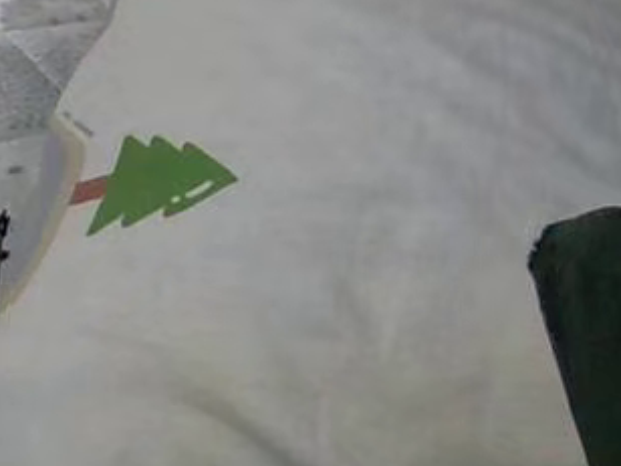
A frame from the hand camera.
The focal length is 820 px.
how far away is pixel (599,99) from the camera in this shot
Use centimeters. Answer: 25.7 centimeters.
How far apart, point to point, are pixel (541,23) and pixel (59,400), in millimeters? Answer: 196 millimeters.
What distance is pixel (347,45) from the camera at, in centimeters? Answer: 26.6 centimeters.
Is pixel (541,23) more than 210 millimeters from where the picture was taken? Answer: Yep.
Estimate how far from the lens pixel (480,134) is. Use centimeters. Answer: 23.7 centimeters.
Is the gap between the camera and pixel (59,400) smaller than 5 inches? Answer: Nope.
